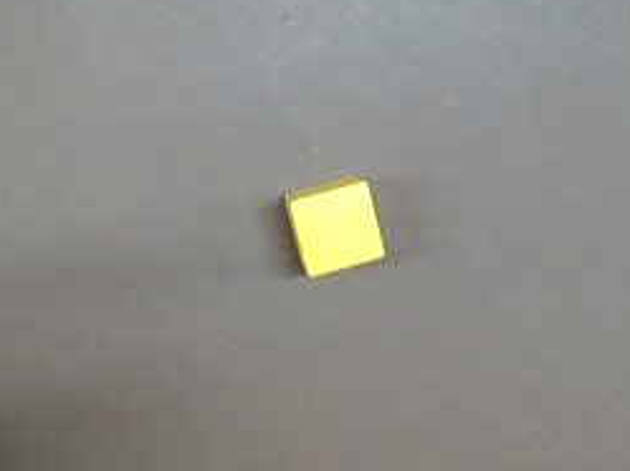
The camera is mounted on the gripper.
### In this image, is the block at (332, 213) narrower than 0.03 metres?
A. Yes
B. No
B. No

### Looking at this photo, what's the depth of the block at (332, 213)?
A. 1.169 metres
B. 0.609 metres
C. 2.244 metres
B. 0.609 metres

